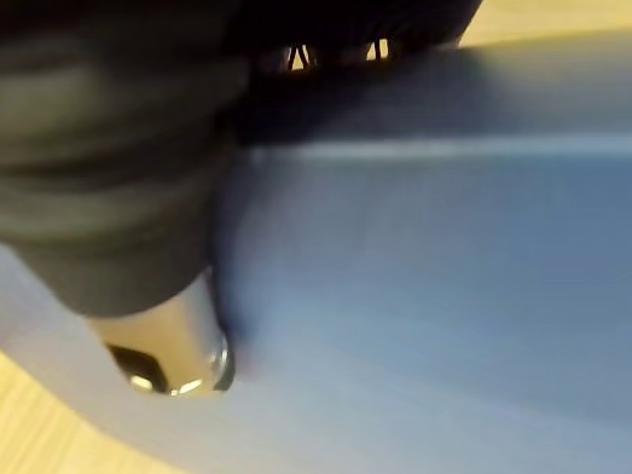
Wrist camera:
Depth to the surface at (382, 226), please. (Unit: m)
0.063 metres
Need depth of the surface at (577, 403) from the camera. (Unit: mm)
75 millimetres
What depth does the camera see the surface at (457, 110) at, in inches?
2.3 inches
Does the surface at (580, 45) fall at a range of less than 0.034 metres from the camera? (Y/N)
N
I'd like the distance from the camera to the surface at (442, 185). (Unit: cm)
5.6 centimetres
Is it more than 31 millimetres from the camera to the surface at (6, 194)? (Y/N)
Y
